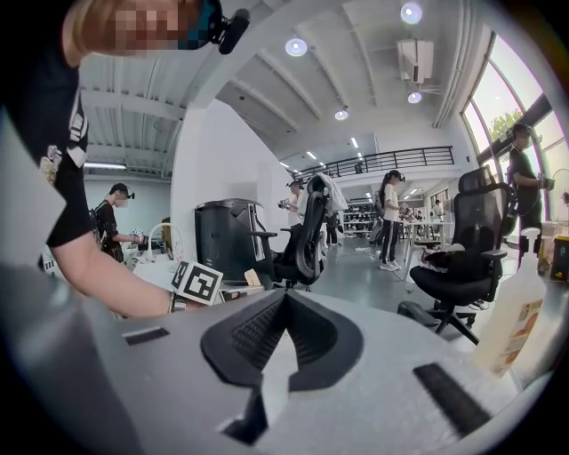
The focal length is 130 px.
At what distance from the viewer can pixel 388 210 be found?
1745 mm

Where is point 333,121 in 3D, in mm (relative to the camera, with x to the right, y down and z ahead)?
(2309, -4921, 5304)

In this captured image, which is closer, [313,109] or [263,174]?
[263,174]

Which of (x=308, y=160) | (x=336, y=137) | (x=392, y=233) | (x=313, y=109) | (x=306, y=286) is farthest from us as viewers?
(x=308, y=160)

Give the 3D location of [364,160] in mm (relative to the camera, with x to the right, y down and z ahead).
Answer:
(3398, -2714, 4942)

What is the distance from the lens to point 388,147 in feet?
14.253

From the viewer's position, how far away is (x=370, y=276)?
1.676 meters

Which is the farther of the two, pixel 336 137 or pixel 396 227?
pixel 336 137

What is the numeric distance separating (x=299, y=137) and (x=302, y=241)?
24.730 ft

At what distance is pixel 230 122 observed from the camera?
2520 mm

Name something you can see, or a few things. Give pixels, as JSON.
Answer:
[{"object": "soap bottle", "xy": [511, 321]}]

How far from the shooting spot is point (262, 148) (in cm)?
329.6

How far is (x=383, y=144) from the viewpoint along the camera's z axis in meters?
4.466

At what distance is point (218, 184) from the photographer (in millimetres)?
2274

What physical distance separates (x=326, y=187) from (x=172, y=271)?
1.464 meters

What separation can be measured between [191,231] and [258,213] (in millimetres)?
768

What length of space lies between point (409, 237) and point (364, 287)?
1491 mm

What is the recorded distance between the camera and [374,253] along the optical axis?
280.9cm
